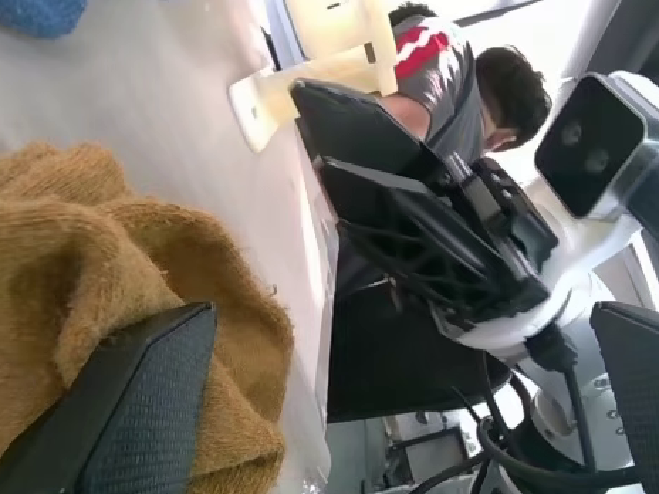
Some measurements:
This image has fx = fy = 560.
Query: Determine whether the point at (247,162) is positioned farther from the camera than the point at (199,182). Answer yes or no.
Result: yes
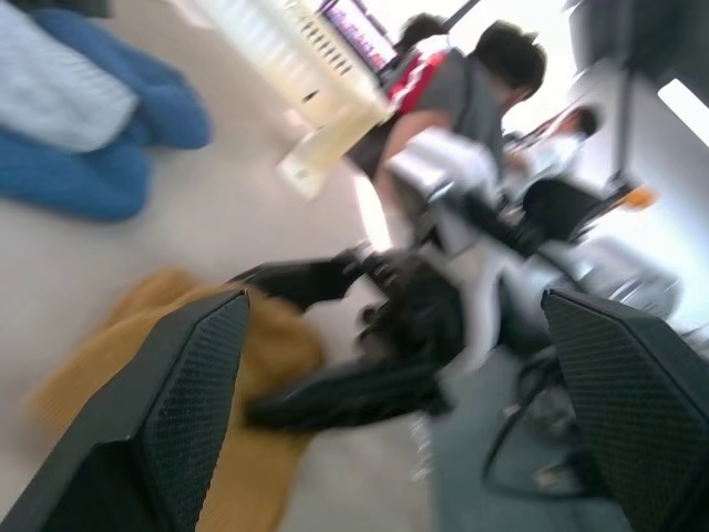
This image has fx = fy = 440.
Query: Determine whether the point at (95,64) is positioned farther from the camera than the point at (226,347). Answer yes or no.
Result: yes
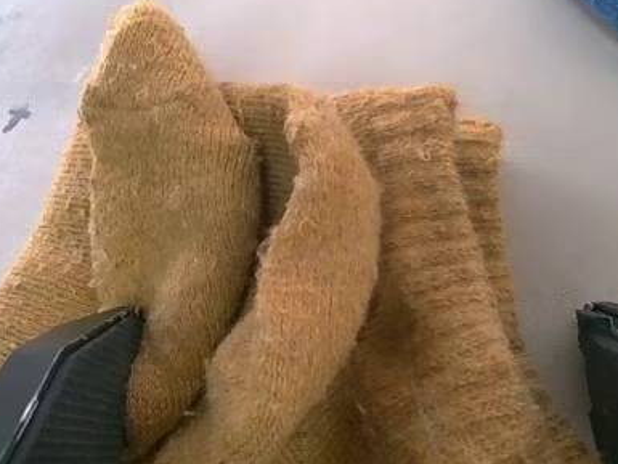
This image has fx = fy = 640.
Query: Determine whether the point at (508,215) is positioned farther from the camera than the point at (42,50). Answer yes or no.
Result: no
